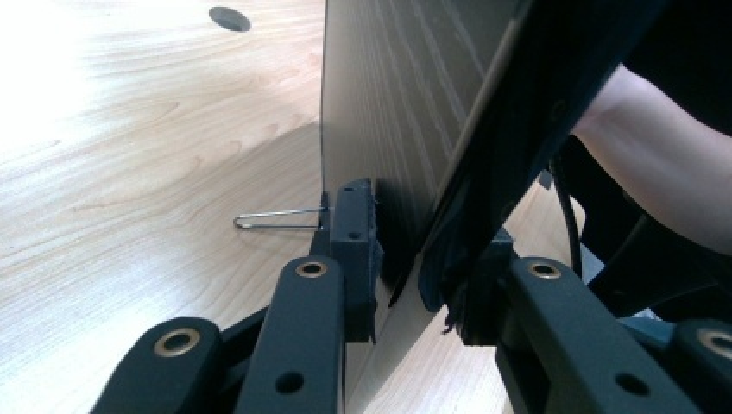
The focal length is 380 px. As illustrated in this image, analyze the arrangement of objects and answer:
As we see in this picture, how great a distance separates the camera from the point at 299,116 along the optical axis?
40.5 cm

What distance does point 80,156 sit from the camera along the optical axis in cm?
27.1

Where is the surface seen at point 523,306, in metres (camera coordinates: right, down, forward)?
(0.030, 0.019, 0.070)

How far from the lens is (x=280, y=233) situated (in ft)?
1.008

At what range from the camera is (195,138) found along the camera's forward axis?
326mm

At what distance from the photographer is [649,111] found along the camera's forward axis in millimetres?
305

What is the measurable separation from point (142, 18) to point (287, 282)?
437mm

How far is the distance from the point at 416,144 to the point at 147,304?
225 millimetres

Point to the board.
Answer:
(389, 112)

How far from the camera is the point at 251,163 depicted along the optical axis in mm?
337

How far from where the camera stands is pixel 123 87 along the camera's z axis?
0.324m

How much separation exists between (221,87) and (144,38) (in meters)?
0.089

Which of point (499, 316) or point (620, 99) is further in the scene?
point (620, 99)

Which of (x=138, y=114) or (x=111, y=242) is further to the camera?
(x=138, y=114)

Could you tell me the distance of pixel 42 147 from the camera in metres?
0.262

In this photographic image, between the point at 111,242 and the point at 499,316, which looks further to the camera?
the point at 111,242

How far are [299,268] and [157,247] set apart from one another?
0.222 meters

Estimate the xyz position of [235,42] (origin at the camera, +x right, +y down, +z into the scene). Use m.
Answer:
(-0.151, -0.192, 0.433)
